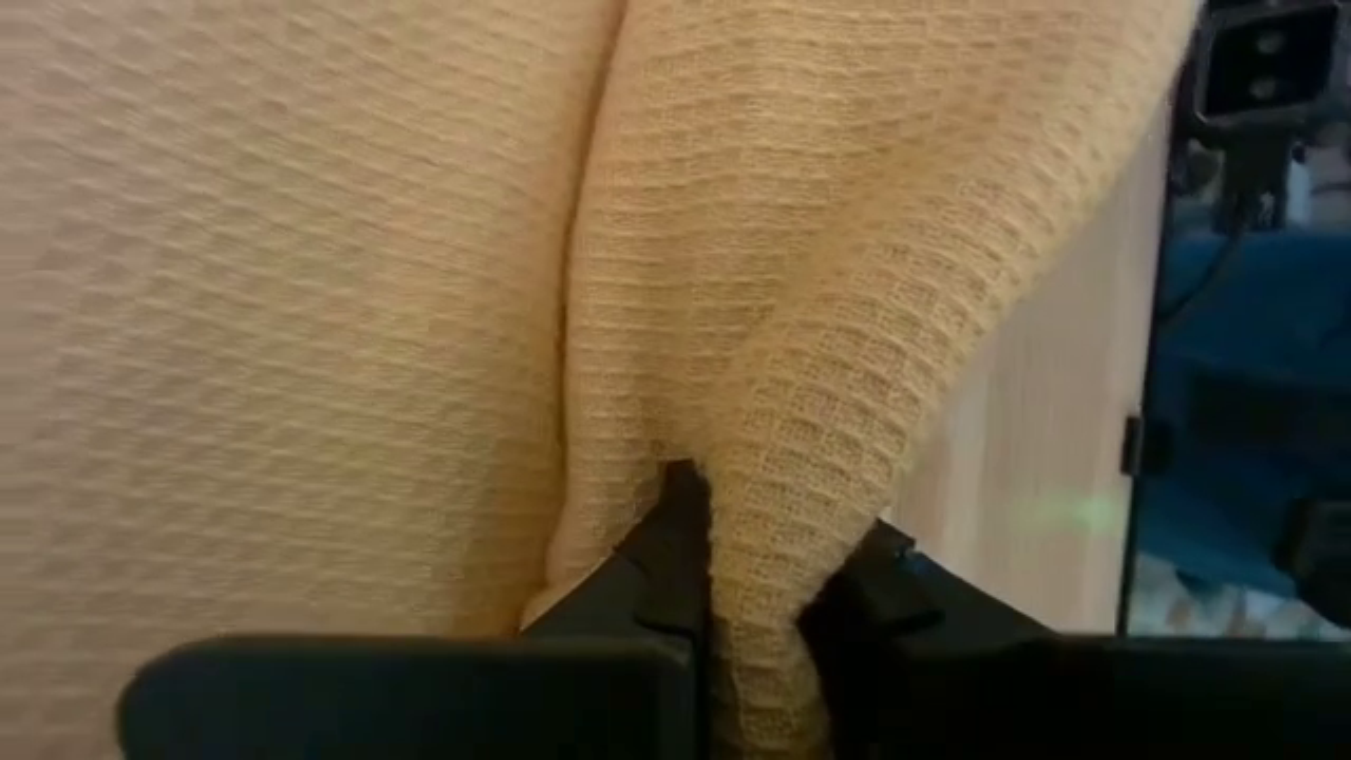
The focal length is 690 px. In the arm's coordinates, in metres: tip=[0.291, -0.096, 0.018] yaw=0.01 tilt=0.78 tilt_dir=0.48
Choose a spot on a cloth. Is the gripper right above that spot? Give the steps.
Cloth: pixel (457, 254)
Spot straight below the gripper: (658, 487)
Offset right in the image ≈ -0.039 m
Offset up in the image ≈ 0.038 m
Image right, in the arm's axes = (cos(yaw), sin(yaw)) = (cos(0.01), sin(0.01)) = (1.000, 0.010)
Image up, in the arm's axes = (-sin(yaw), cos(yaw)) = (-0.010, 1.000)
Move = offset right · image right + offset up · image up = -0.039 · (1.000, 0.010) + 0.038 · (-0.010, 1.000) = (-0.039, 0.038) m
Goal = tip + move = (0.291, -0.096) + (-0.039, 0.038) = (0.252, -0.058) m
Length of the move = √((-0.039)² + 0.038²) = 0.054 m
Lined up (within 0.02 m)? 0.054 ≥ 0.02, so no
